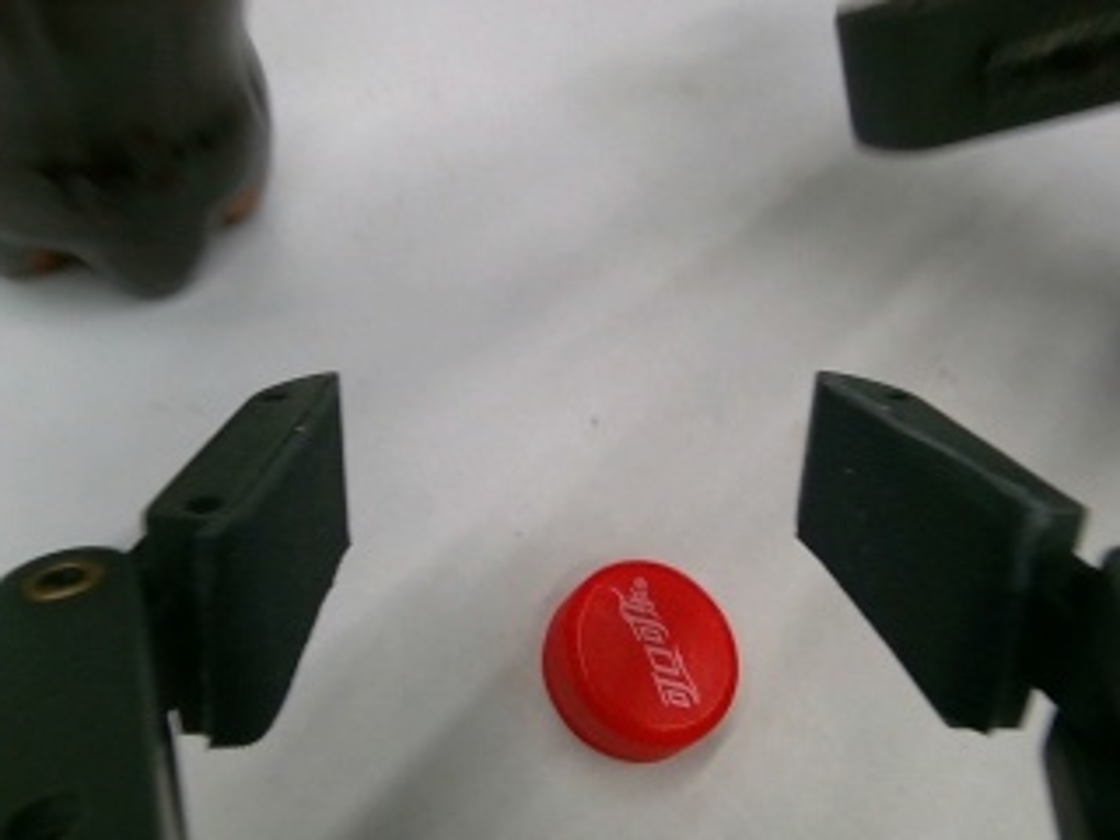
How wide is the red cap, so I know how far to open the claw in meters? Number only.
0.030
